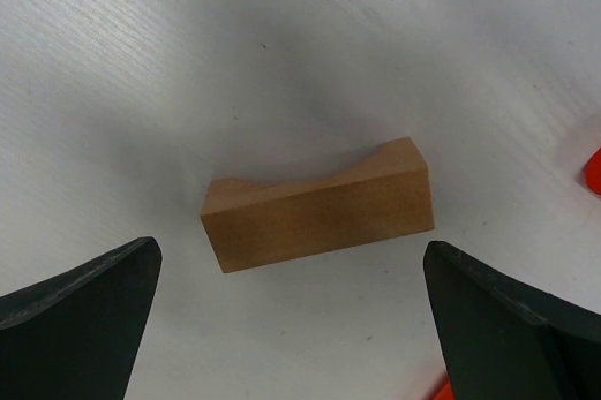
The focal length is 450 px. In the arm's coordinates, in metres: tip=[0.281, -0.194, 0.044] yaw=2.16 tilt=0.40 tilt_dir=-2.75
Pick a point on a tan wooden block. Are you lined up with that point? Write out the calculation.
Tan wooden block: at (377, 201)
Where the gripper would land: (291, 246)
Error right in the image ~ 0.028 m
Error up in the image ~ 0.016 m
Image right, in the arm's axes = (cos(yaw), sin(yaw)) = (cos(2.16), sin(2.16)) = (-0.556, 0.831)
Image up, in the arm's axes = (-sin(yaw), cos(yaw)) = (-0.831, -0.556)
Move = error right * image right + error up * image up = 0.028 * (-0.556, 0.831) + 0.016 * (-0.831, -0.556) = (-0.029, 0.014) m
Goal = tip + move = (0.281, -0.194) + (-0.029, 0.014) = (0.252, -0.180) m
Distance to move = sqrt((-0.029)**2 + 0.014**2) = 0.032 m
Lined up (within 0.02 m)? 0.032 >= 0.02, so no
